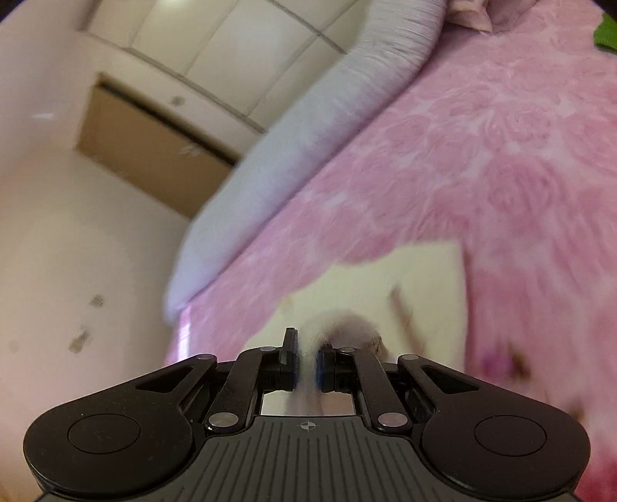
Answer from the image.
**Question:** Which is further off, the door located at column 147, row 154 or the spot at pixel column 493, row 91?
**Answer:** door located at column 147, row 154

**Question:** how far away is the spot at pixel column 452, row 114 from the camera in this shot
(in mm) Number only.
**Answer:** 377

**Question:** Give the depth of the spot at pixel column 112, row 333 relative to the camera. (in mm) Number only.
**Answer:** 1588

**Question:** the depth at the spot at pixel column 144, row 66, in mm? Number only.
**Answer:** 1486

**Question:** Please identify which of the spot at pixel column 309, row 122 and the spot at pixel column 222, row 181 is nearest the camera.
**Answer:** spot at pixel column 309, row 122

**Question:** The spot at pixel column 289, row 204 is how far from the camera, in mm? Number only.
**Answer:** 758

